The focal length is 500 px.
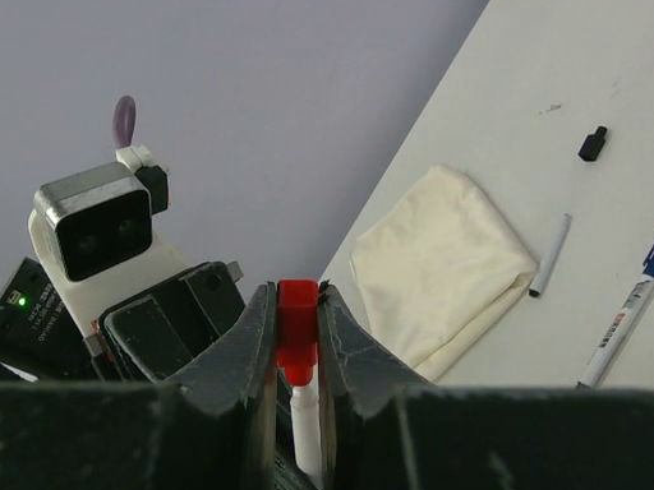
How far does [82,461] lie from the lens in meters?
0.03

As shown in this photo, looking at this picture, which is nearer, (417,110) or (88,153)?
(88,153)

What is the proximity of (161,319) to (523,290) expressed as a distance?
0.35 metres

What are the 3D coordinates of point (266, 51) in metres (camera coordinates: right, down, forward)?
(-0.091, -0.289, 0.733)

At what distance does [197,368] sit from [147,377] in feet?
0.41

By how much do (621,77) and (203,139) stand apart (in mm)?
529

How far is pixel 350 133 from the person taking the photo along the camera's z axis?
81.2 centimetres

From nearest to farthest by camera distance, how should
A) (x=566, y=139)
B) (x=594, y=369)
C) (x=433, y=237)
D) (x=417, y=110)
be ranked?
1. (x=594, y=369)
2. (x=566, y=139)
3. (x=433, y=237)
4. (x=417, y=110)

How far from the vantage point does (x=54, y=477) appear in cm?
3.1

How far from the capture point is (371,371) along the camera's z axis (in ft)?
0.27

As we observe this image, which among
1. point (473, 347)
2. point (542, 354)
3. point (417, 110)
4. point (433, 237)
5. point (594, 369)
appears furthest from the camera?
point (417, 110)

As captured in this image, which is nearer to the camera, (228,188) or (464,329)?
(464,329)

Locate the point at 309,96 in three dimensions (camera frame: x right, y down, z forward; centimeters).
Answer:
(-2.7, -23.3, 77.4)

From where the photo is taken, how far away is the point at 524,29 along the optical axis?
2.203 ft

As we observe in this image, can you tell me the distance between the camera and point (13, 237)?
670 millimetres

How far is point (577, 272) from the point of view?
426 millimetres

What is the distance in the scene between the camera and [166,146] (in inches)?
28.11

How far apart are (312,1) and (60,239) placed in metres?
0.66

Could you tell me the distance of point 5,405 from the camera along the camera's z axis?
1.31 inches

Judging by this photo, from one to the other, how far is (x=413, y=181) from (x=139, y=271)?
0.53m

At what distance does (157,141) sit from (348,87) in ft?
1.01

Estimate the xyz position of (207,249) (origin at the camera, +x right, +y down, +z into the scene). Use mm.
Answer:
(-187, 7, 773)

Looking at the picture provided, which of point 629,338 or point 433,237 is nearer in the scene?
point 629,338
